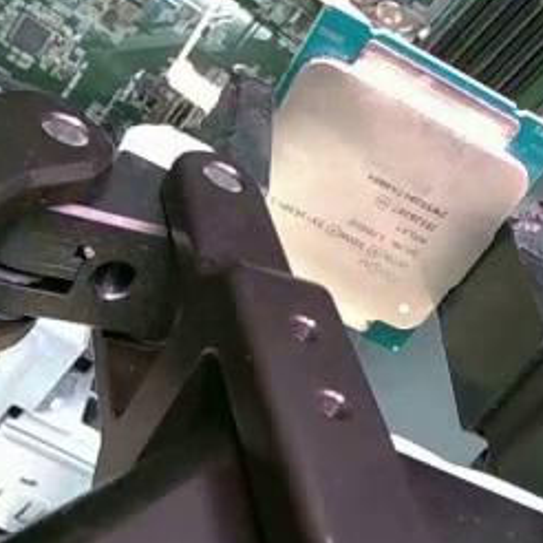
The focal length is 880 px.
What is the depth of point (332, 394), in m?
0.08
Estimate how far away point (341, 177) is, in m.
0.14
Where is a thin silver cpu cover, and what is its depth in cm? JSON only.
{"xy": [402, 162], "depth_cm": 14.4}
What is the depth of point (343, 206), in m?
0.15
